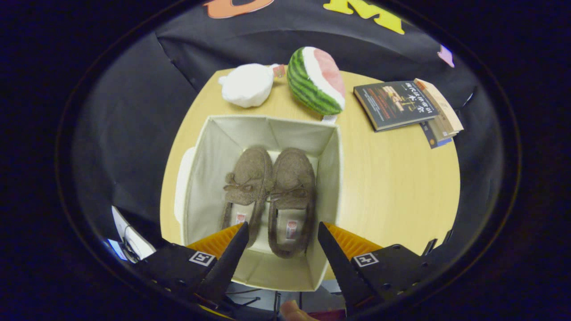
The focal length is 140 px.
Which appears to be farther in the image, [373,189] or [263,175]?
[373,189]

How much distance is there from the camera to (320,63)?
0.877 ft

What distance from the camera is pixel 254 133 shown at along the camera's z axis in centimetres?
23.7

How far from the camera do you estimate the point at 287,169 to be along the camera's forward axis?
0.264m

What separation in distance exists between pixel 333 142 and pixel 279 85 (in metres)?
0.362

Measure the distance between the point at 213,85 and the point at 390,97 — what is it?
2.140 feet

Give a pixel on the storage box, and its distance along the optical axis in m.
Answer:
(267, 129), 0.214 m

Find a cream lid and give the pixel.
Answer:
(180,187)

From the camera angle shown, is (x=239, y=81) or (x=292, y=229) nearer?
(x=292, y=229)

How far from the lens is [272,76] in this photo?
1.110 feet

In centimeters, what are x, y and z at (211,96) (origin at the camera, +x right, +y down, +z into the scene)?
(-29.7, -28.9, 42.8)

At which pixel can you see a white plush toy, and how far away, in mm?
(247, 84), 301 mm

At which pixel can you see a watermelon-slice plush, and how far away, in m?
(316,80), 0.269 m

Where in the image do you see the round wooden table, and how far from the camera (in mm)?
(392, 187), 304 mm

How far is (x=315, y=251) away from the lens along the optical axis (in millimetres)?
181

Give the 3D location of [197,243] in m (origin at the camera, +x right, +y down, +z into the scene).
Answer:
(-0.076, 0.076, 0.081)

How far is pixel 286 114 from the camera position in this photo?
1.234 feet

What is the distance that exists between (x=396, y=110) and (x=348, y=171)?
0.865ft

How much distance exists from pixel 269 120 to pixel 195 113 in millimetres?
406

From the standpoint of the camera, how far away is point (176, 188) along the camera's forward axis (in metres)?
0.312

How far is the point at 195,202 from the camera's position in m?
0.167

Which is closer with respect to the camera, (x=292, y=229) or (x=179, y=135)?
(x=292, y=229)
